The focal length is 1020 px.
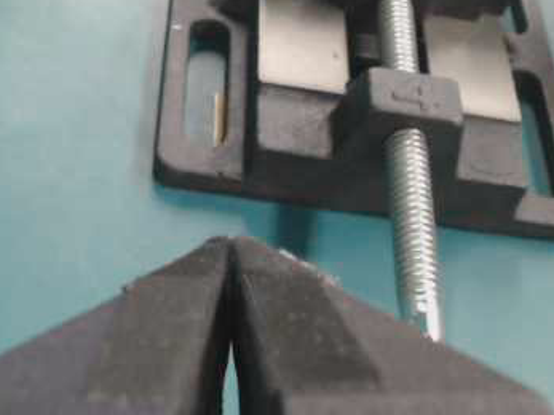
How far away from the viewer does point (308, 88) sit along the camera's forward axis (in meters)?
0.372

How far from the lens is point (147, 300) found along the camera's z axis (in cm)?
11.0

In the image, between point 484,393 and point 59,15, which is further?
point 59,15

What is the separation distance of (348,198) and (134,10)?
0.128 meters

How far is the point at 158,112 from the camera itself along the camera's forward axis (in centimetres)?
38.2

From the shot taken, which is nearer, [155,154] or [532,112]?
[155,154]

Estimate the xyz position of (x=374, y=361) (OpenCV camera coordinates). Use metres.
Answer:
(0.009, 0.014, 0.091)

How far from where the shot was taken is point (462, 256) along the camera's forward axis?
37.8 cm

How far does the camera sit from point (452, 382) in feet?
0.282

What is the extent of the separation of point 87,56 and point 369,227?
0.130m

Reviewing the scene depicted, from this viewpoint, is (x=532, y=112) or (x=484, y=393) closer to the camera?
(x=484, y=393)

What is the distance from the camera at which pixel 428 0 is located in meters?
0.404

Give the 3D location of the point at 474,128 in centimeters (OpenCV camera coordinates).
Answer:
(7.2, -2.9, 38.0)

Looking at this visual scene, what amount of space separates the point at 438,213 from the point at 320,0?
99 mm

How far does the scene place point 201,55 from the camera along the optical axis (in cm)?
41.7

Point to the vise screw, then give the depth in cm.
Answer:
[406, 173], 33.3 cm

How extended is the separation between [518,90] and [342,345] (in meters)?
0.367

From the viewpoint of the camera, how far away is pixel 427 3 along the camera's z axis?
1.330ft
